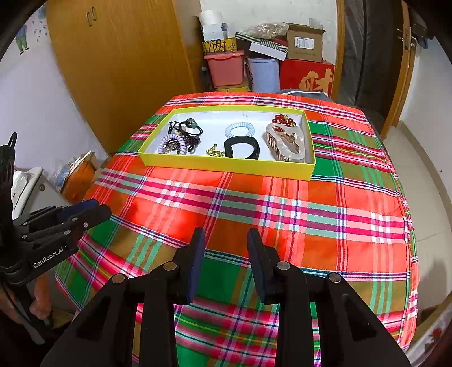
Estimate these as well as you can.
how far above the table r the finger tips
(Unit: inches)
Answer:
The fingertips are 2.4 inches off the table.
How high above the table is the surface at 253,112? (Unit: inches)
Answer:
Measured up from the table, the surface at 253,112 is at 0.7 inches.
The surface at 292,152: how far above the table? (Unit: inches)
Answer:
Relative to the table, the height of the surface at 292,152 is 1.4 inches.
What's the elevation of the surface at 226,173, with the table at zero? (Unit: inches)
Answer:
Measured up from the table, the surface at 226,173 is at 0.0 inches.
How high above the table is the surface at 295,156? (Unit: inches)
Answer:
The surface at 295,156 is 1.4 inches above the table.
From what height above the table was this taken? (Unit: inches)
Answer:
The lens's height over the table is 7.4 inches.
